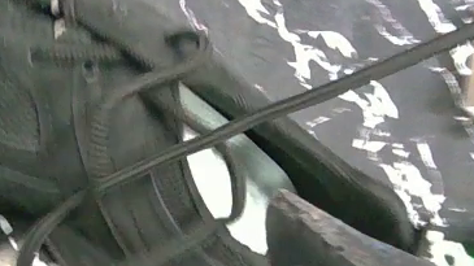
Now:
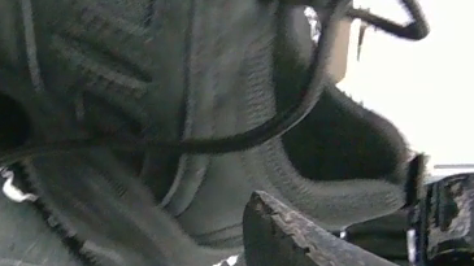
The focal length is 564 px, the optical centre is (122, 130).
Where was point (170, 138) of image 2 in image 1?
[101, 227]
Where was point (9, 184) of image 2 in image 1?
[38, 260]
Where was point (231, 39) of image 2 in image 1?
[122, 141]
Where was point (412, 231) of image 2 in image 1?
out of view
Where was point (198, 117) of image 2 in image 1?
[112, 210]
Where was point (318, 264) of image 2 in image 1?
on the gripper
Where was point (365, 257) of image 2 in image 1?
on the gripper
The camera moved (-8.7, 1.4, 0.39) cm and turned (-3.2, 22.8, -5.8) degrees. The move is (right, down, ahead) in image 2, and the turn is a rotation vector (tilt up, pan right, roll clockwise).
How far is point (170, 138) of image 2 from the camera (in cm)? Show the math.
In image 1: (101, 227)
Lens distortion: small
Without the rotation = (101, 227) rotated by (3.2, -22.8, 5.8) degrees = (-148, 188)
Parallax in x = -148 - 170 = -318 px
Pixels from centre = -148 - 122 = -270 px
Depth = (focal length * move right - pixels from centre * move ahead) / parallax = (564 * (-8.7) - (-270) * 0.39) / (-318) = (-4906.8 - (-105.3)) / (-318) = -4801.5 / (-318) = 15.1 cm
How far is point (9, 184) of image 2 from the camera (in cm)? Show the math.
In image 1: (38, 260)
Lens distortion: small
Without the rotation = (38, 260) rotated by (3.2, -22.8, 5.8) degrees = (-232, 222)
Parallax in x = -232 - 9 = -241 px
Pixels from centre = -232 - 122 = -354 px
Depth = (focal length * move right - pixels from centre * move ahead) / parallax = (564 * (-8.7) - (-354) * 0.39) / (-241) = (-4906.8 - (-138.06)) / (-241) = -4768.74 / (-241) = 19.8 cm
